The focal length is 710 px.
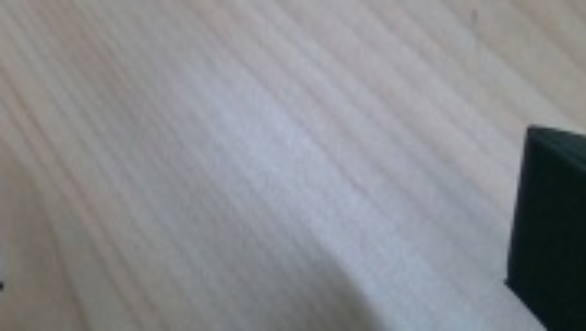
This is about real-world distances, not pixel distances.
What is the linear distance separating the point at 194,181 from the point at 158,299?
2.1 cm

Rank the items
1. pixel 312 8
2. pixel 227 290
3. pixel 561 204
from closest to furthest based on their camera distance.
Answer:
pixel 561 204 < pixel 227 290 < pixel 312 8

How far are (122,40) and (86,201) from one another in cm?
3.1

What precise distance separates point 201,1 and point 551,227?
75mm

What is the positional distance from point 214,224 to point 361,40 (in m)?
0.05

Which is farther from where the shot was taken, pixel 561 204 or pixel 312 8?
pixel 312 8

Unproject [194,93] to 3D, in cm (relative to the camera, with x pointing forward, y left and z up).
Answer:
(12.8, 1.8, 1.3)

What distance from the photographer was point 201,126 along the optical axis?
126 millimetres

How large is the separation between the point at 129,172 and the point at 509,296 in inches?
2.80

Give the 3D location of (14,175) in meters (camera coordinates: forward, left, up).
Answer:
(0.113, 0.046, -0.002)

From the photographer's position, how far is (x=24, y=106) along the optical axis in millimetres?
117

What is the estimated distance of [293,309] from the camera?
121 mm

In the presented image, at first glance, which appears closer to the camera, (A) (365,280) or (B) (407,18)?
(A) (365,280)

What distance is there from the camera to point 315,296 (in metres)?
0.12

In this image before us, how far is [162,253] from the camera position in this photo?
117 millimetres

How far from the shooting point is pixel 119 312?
11.2cm

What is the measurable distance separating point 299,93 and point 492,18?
4.8cm

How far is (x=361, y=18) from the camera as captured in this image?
14.4 cm

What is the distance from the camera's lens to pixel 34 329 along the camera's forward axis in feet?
0.35

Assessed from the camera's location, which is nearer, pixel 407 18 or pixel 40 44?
pixel 40 44

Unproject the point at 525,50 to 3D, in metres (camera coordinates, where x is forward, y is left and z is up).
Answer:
(0.154, -0.048, 0.024)

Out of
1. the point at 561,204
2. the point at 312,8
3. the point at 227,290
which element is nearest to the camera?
the point at 561,204

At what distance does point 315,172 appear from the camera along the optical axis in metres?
0.13
